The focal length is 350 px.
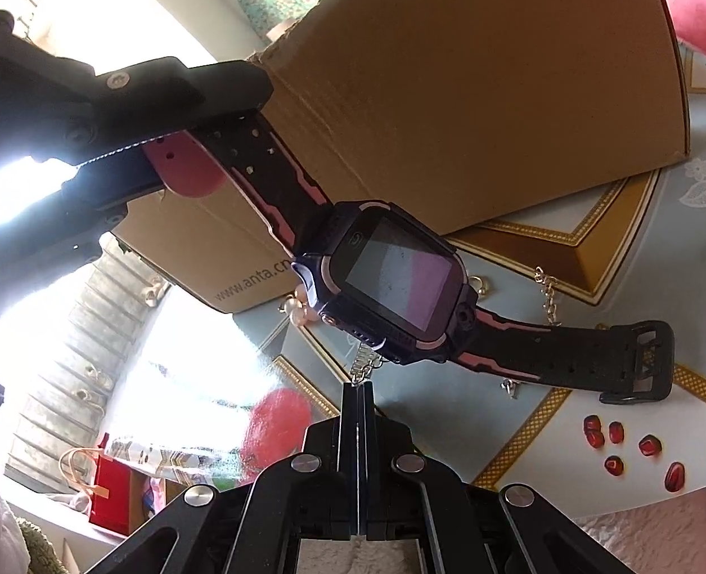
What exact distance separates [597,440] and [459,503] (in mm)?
83

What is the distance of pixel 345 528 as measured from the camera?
0.068m

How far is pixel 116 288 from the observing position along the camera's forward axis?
196.9 centimetres

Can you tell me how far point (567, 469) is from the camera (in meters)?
0.101

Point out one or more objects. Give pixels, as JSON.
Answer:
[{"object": "thin silver chain", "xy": [367, 363]}, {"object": "watch", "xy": [398, 284]}, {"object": "box", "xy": [466, 81]}, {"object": "cloth", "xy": [691, 290]}]

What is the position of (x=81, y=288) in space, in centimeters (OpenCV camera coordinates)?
(-178.9, -2.9, 176.3)

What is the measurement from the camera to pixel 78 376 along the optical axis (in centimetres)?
156.7

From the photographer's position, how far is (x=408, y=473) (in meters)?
0.076

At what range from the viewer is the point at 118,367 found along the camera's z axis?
1.837 meters

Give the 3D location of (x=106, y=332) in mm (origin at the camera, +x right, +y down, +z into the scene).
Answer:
(-1633, 265, 1847)

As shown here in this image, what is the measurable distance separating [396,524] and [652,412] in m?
0.110

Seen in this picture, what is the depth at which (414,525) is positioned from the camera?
6.5cm

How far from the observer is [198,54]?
4.278 ft

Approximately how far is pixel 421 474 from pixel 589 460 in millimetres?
80
